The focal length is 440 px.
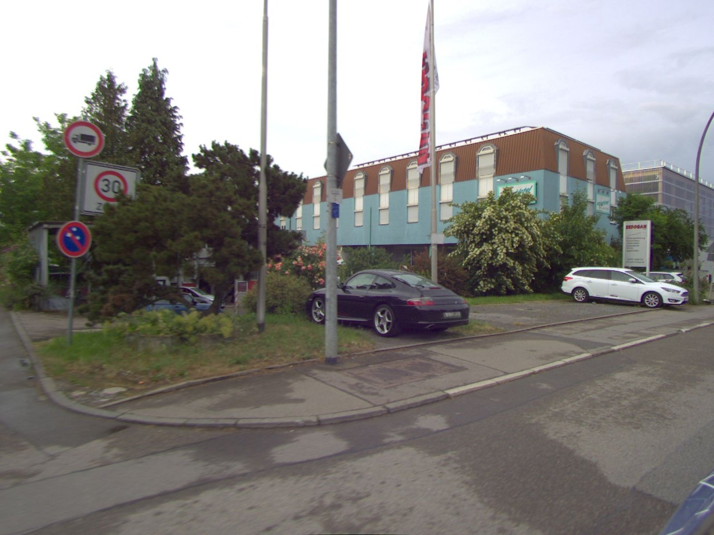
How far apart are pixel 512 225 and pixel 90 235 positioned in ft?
55.6

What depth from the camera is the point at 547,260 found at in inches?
928

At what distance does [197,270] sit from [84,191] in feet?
8.62

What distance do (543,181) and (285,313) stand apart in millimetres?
25375

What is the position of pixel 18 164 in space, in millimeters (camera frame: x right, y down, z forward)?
(-18563, -5426, 24256)

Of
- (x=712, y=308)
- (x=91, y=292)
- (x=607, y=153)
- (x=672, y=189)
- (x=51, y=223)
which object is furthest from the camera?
(x=672, y=189)

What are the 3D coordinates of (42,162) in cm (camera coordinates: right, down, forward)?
(-1847, -593, 2600)

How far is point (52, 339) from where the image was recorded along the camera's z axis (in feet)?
25.3

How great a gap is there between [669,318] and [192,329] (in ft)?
43.6

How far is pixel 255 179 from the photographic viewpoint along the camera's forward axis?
8254mm

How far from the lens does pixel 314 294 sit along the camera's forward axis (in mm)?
10690

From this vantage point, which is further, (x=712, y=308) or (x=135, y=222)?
(x=712, y=308)

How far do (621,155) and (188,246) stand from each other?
43.3m

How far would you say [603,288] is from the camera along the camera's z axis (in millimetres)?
18051

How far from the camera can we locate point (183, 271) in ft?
22.3

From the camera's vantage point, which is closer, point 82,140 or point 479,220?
point 82,140

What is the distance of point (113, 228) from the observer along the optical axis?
681 cm

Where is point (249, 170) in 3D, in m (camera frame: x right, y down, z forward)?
(-1.99, -1.73, 8.21)

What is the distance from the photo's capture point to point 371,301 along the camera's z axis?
8969 mm

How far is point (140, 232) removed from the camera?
697cm

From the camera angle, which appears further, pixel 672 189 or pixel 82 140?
pixel 672 189

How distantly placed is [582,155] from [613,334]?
28.9m

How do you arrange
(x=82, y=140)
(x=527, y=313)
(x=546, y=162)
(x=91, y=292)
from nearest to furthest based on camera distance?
(x=82, y=140), (x=91, y=292), (x=527, y=313), (x=546, y=162)
